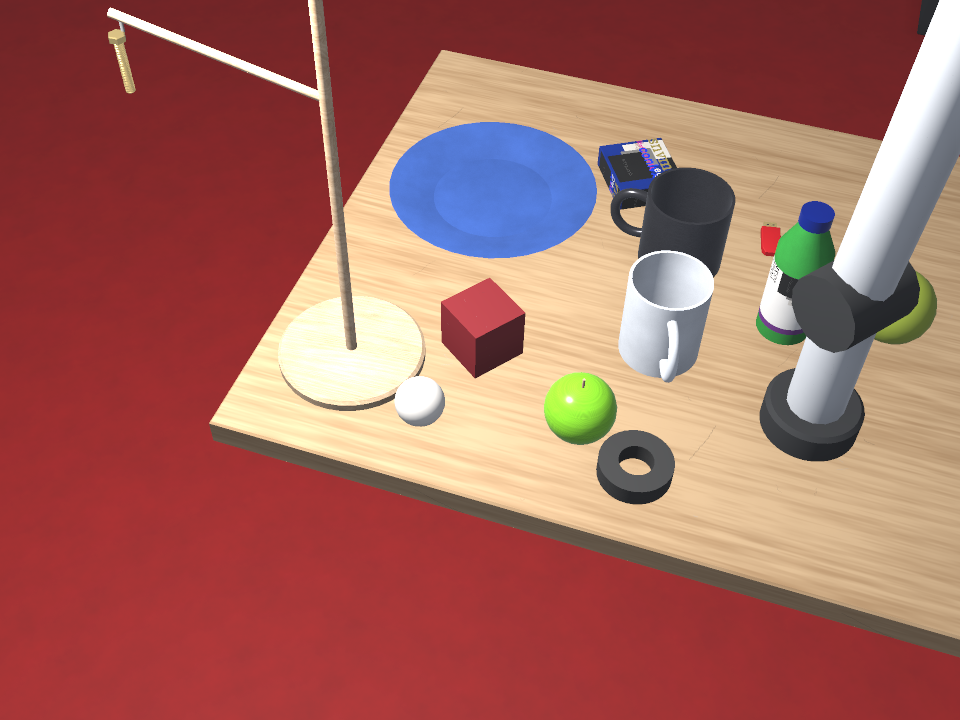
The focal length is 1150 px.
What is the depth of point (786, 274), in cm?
107.5
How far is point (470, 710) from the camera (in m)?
1.678
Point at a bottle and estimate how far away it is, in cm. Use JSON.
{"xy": [792, 265], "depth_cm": 106.3}
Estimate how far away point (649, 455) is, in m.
1.029
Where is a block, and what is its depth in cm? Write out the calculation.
Location: (482, 327)
Endpoints: (463, 290), (502, 363)
Span in pixels = √((502 - 463)² + (363 - 290)²) = 83 px
Physical span ≈ 7.9 cm
Distance from the camera = focal length × physical span / span in pixels = 1150 × 7.9 / 83 = 109.5 cm
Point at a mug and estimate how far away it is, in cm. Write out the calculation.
Location: (663, 327)
Endpoints: (649, 375), (678, 252)
Span in pixels = √((678 - 649)² + (375 - 252)²) = 126 px
Physical span ≈ 12.0 cm
Distance from the camera = focal length × physical span / span in pixels = 1150 × 12.0 / 126 = 109.5 cm
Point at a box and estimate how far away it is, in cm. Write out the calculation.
Location: (633, 166)
Endpoints: (601, 172), (672, 160)
Span in pixels = √((672 - 601)² + (172 - 160)²) = 72 px
Physical span ≈ 8.0 cm
Distance from the camera = focal length × physical span / span in pixels = 1150 × 8.0 / 72 = 127.8 cm
